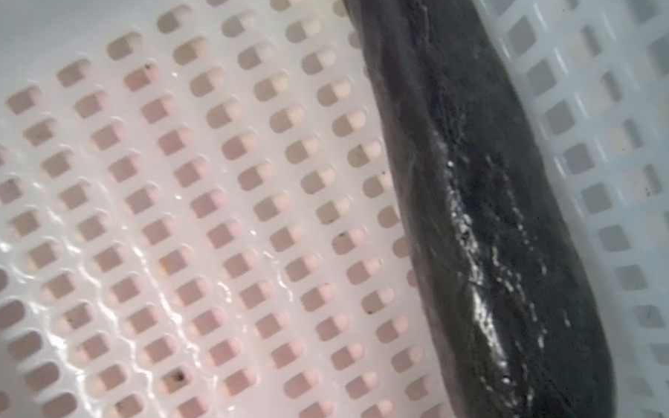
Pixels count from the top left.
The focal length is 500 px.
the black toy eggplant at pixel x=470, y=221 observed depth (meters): 0.119
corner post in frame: no
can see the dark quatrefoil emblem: no
